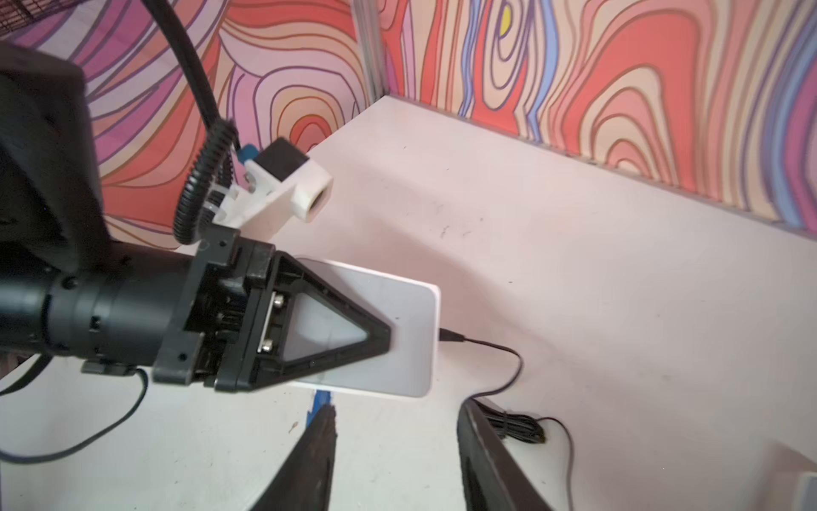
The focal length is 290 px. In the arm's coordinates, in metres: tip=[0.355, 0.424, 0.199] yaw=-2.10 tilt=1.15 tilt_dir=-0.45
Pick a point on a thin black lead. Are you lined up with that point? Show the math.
Thin black lead: at (486, 344)
Spot straight below the gripper: (423, 468)
Error right in the image: about 0.069 m
Error up in the image: about 0.092 m
Image right, in the arm's axes = (cos(yaw), sin(yaw)) = (cos(-2.10), sin(-2.10)) = (-0.505, -0.863)
Image up, in the arm's axes = (-sin(yaw), cos(yaw)) = (0.863, -0.505)
Move = error right * image right + error up * image up = 0.069 * (-0.505, -0.863) + 0.092 * (0.863, -0.505) = (0.045, -0.106) m
Target = tip + move = (0.355, 0.424) + (0.045, -0.106) = (0.400, 0.318) m
Length of the move = sqrt(0.045^2 + (-0.106)^2) = 0.115 m
Lined up (within 0.02 m)? 0.115 >= 0.02, so no
